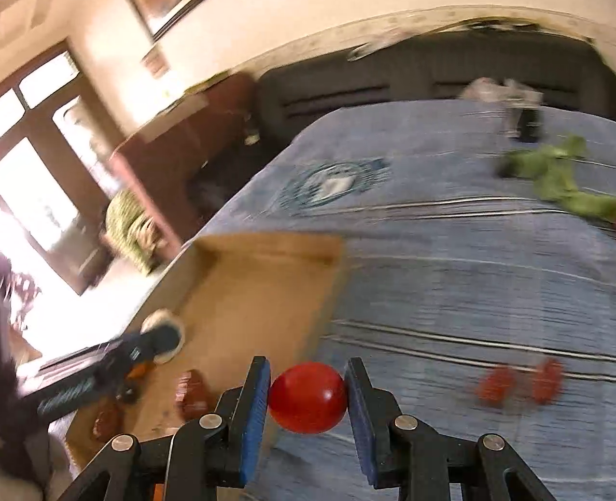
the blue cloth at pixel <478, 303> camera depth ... 198 millimeters
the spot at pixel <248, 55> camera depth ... 1593 millimeters
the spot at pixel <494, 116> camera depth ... 409 millimeters
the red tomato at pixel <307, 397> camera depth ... 101 millimeters
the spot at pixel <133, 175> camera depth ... 1241 millimeters
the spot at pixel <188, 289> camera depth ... 339 millimeters
